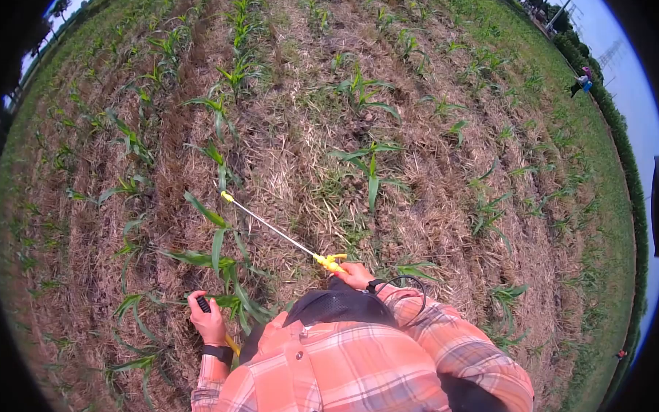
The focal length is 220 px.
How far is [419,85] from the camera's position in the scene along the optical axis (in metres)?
1.87

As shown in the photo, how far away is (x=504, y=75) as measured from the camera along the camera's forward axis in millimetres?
2228

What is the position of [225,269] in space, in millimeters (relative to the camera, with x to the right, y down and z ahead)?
(-454, 277, 874)

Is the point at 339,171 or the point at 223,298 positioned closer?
the point at 223,298

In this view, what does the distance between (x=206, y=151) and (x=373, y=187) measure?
3.021 feet

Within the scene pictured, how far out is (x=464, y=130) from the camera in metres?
1.68

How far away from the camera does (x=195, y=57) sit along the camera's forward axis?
143.6cm

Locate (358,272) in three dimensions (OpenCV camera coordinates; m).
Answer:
(0.074, 0.169, 0.552)

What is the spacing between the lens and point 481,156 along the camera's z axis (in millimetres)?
1668

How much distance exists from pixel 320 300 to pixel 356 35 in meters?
2.37

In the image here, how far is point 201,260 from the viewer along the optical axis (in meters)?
0.81

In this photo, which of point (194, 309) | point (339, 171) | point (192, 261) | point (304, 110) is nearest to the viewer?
point (194, 309)

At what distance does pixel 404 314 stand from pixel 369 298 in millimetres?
83

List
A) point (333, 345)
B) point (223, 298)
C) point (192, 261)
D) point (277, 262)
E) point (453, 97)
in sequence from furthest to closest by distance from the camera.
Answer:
point (453, 97) → point (277, 262) → point (223, 298) → point (192, 261) → point (333, 345)

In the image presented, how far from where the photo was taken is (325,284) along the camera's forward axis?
117.8cm

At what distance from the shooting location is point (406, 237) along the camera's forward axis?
1.31 meters

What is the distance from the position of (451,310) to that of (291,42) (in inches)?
94.37

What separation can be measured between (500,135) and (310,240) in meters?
2.23

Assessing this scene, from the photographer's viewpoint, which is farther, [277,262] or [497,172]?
[497,172]

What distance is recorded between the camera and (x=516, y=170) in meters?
1.70

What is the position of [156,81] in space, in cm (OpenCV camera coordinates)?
(-147.4, -106.8, 125.5)

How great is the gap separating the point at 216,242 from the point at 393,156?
46.35 inches
